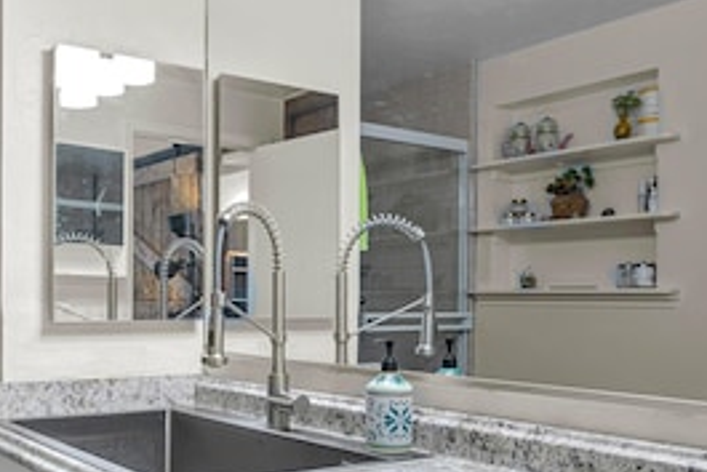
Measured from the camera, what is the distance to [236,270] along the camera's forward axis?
6.85 feet

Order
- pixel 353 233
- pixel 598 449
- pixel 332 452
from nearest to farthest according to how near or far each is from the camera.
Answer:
pixel 598 449, pixel 332 452, pixel 353 233

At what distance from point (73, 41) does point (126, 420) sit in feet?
3.08

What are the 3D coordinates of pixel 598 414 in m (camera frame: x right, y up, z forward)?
(0.38, -0.29, 1.36)

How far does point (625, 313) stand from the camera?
1.35 metres

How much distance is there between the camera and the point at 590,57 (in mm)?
1414

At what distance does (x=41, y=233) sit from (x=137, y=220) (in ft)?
0.81

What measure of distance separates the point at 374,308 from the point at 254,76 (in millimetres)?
744

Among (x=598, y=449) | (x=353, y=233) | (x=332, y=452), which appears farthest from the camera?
(x=353, y=233)

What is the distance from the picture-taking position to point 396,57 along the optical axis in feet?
5.78

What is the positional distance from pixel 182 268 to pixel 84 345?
0.34m

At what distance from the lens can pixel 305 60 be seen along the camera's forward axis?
202cm

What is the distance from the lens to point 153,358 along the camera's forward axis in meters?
2.09

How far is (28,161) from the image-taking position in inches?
75.2

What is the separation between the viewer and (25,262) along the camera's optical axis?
6.18ft

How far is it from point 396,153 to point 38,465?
936 millimetres

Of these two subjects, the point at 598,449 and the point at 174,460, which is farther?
the point at 174,460

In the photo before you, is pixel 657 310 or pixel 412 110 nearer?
pixel 657 310

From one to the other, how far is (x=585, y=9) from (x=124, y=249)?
117 centimetres

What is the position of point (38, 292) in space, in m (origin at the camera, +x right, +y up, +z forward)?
(-0.77, -0.13, 1.89)

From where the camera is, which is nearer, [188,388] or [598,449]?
[598,449]

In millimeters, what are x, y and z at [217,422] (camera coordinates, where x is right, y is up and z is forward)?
(-314, -427, 1816)

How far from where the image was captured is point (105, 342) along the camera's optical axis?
6.58ft
